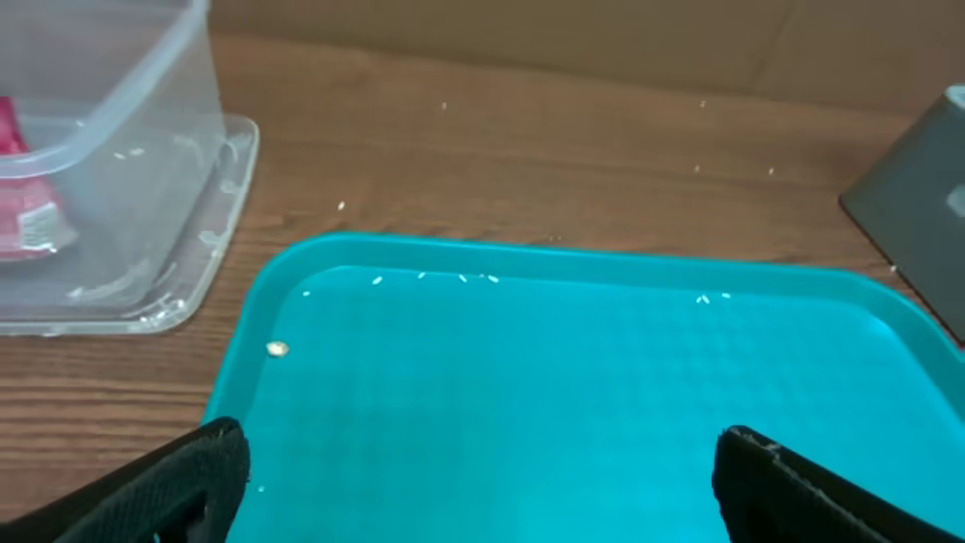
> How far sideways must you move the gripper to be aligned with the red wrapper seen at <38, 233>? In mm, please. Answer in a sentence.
The lateral move that lines the hand up with the red wrapper seen at <38, 233> is 186 mm left.
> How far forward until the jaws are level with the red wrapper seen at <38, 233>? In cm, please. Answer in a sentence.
The red wrapper seen at <38, 233> lies ahead of the gripper tips, along the gripper axis, by 11.7 cm.
